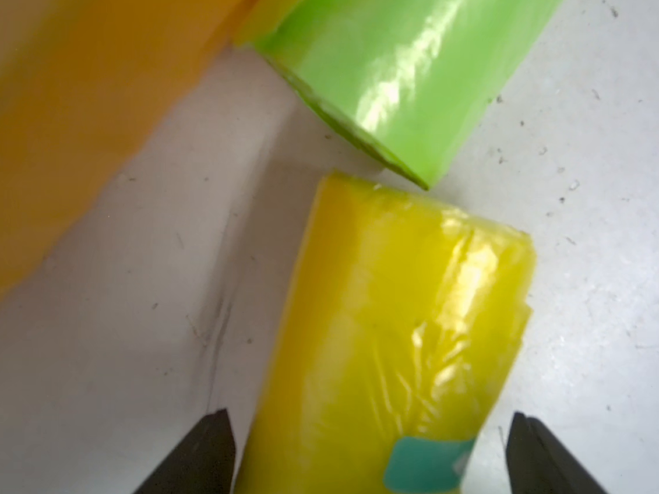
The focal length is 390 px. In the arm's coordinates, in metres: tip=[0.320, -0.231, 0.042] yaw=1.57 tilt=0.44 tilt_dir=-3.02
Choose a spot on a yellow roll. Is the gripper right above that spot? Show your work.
Yellow roll: pixel (404, 318)
Going straight down, the gripper lands at: (388, 439)
Gap right in the image ≈ 0.004 m
Gap up in the image ≈ 0.034 m
Image right, in the arm's axes = (cos(yaw), sin(yaw)) = (cos(1.57), sin(1.57)) = (0.001, 1.000)
Image up, in the arm's axes = (-sin(yaw), cos(yaw)) = (-1.000, 0.001)
Move = gap right × image right + gap up × image up = 0.004 × (0.001, 1.000) + 0.034 × (-1.000, 0.001) = (-0.034, 0.004) m
New position = tip + move = (0.320, -0.231) + (-0.034, 0.004) = (0.286, -0.227) m
Distance to move = √((-0.034)² + 0.004²) = 0.034 m
Lined up (within 0.02 m)? 0.034 ≥ 0.02, so no
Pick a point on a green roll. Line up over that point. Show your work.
Green roll: pixel (401, 17)
Going straight down, the gripper lands at: (388, 439)
Gap right in the image ≈ 0.004 m
Gap up in the image ≈ 0.083 m
Image right, in the arm's axes = (cos(yaw), sin(yaw)) = (cos(1.57), sin(1.57)) = (0.001, 1.000)
Image up, in the arm's axes = (-sin(yaw), cos(yaw)) = (-1.000, 0.001)
Move = gap right × image right + gap up × image up = 0.004 × (0.001, 1.000) + 0.083 × (-1.000, 0.001) = (-0.083, 0.004) m
New position = tip + move = (0.320, -0.231) + (-0.083, 0.004) = (0.237, -0.227) m
Distance to move = √((-0.083)² + 0.004²) = 0.083 m
Lined up to begin with (within 0.02 m)? 0.083 ≥ 0.02, so no
